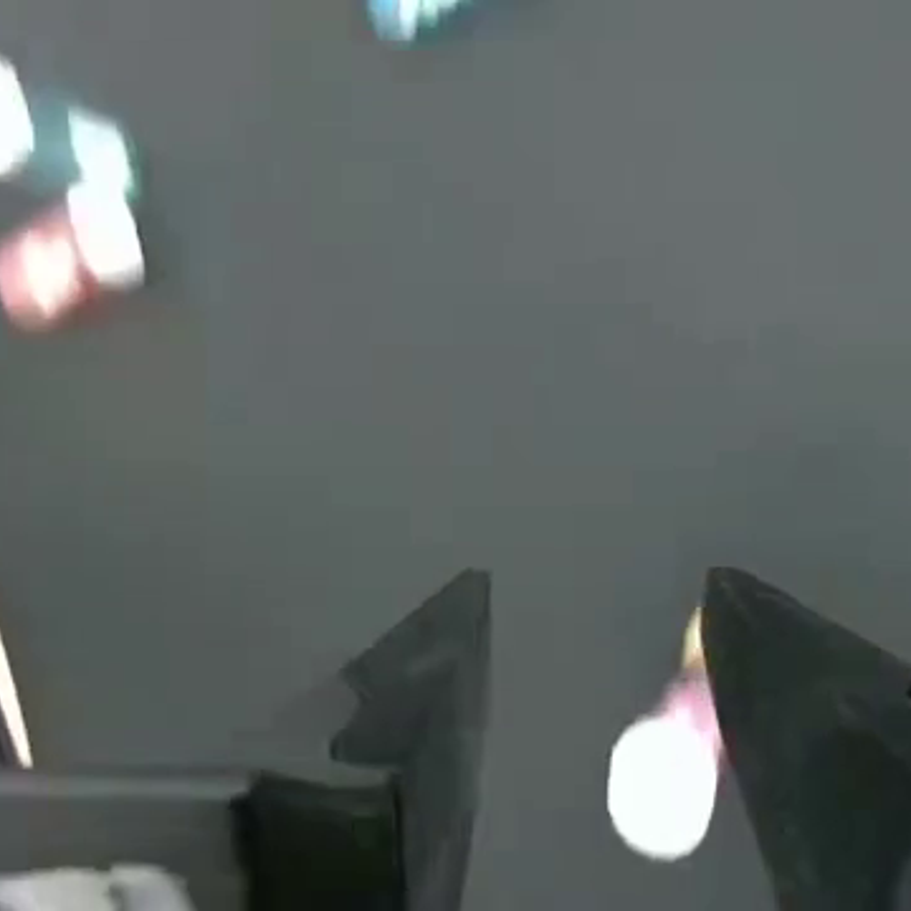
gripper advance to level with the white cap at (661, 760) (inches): 5
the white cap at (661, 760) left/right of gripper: right
